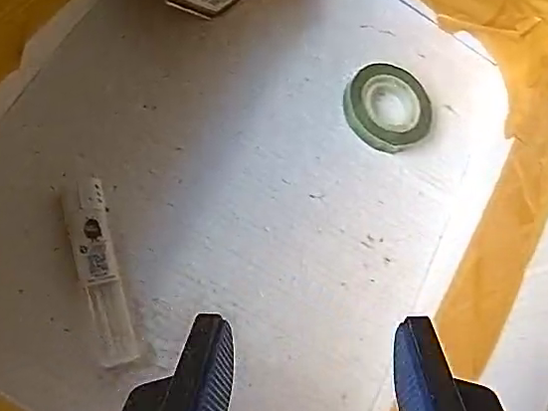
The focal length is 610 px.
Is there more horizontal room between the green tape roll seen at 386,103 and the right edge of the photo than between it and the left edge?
No.
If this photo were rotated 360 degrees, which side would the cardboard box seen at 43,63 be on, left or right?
Left.
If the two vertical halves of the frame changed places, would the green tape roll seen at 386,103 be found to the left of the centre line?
Yes.
